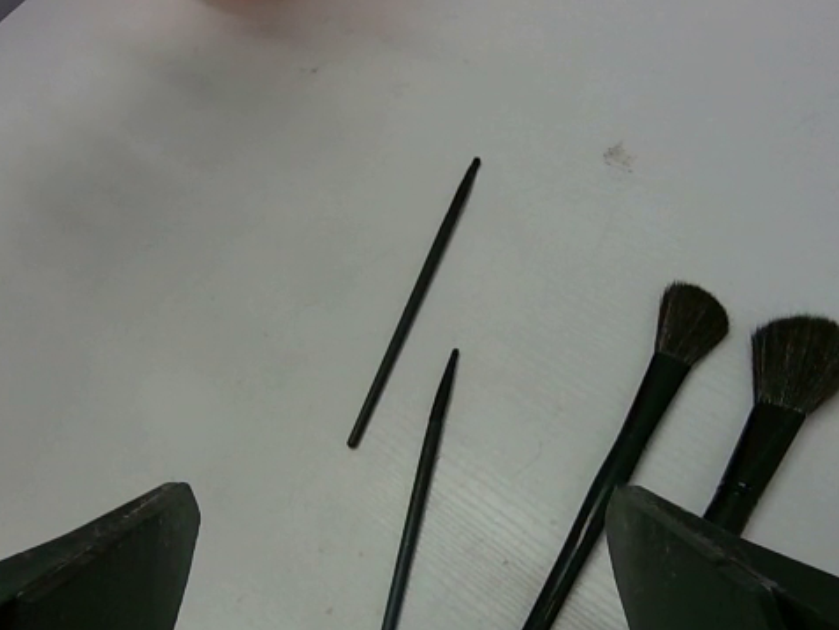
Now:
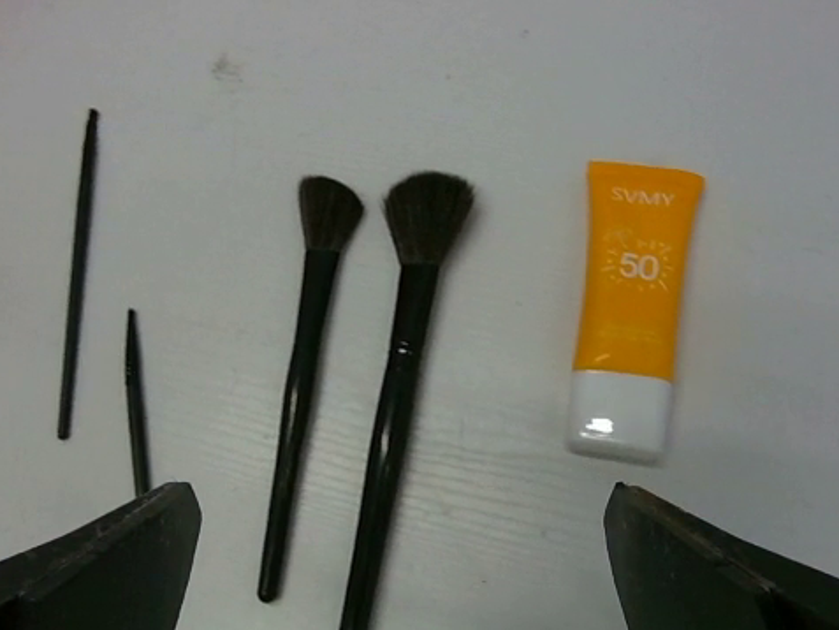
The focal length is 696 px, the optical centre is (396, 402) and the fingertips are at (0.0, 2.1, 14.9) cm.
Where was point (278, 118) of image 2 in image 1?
[660, 217]
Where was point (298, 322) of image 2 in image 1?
[625, 422]
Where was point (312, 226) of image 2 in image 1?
[670, 331]
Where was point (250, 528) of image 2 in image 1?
[510, 609]
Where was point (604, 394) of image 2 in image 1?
out of view
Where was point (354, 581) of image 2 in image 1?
out of view
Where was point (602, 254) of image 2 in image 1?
out of view
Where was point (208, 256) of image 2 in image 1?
[548, 324]
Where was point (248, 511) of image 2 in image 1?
[514, 591]
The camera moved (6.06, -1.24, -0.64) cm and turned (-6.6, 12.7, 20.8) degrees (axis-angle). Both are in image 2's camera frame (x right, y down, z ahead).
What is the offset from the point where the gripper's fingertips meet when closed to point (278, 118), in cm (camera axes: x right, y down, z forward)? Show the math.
Match in image 1: (660, 217)
Lens distortion: small
Without the rotation = (660, 217) rotated by (6.6, -12.7, -20.8) degrees = (410, 85)
Disparity in x = 410 - 278 = 132 px
Pixels from centre = 410 - 396 = 14 px
Depth = (focal length * move right - pixels from centre * move ahead) / disparity = (696 * 6.06 - 14 * (-0.64)) / 132 = (4217.76 - (-8.96)) / 132 = 4226.72 / 132 = 32.0 cm
Right of the camera = (x - centre x) * depth / focal length = (278 - 396) * 32.0 / 696 = -5.4 cm
Down from the camera = (y - centre y) * depth / focal length = (118 - 402) * 32.0 / 696 = -13.1 cm
From the fingertips = (right, down, depth) - fingertips = (-5.4, -13.1, 32.0) - (0.0, 2.1, 14.9) = (-5.4, -15.2, 17.1) cm
Between the fingers? no
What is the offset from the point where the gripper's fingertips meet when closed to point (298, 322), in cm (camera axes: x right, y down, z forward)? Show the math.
Match in image 1: (625, 422)
Lens distortion: small
Without the rotation = (625, 422) rotated by (6.6, -12.7, -20.8) degrees = (446, 291)
Disparity in x = 446 - 298 = 148 px
Pixels from centre = 446 - 396 = 50 px
Depth = (focal length * move right - pixels from centre * move ahead) / disparity = (696 * 6.06 - 50 * (-0.64)) / 148 = (4217.76 - (-32)) / 148 = 4249.76 / 148 = 28.7 cm
Right of the camera = (x - centre x) * depth / focal length = (298 - 396) * 28.7 / 696 = -4.0 cm
Down from the camera = (y - centre y) * depth / focal length = (322 - 402) * 28.7 / 696 = -3.3 cm
From the fingertips = (right, down, depth) - fingertips = (-4.0, -3.3, 28.7) - (0.0, 2.1, 14.9) = (-4.0, -5.4, 13.8) cm
Between the fingers? no
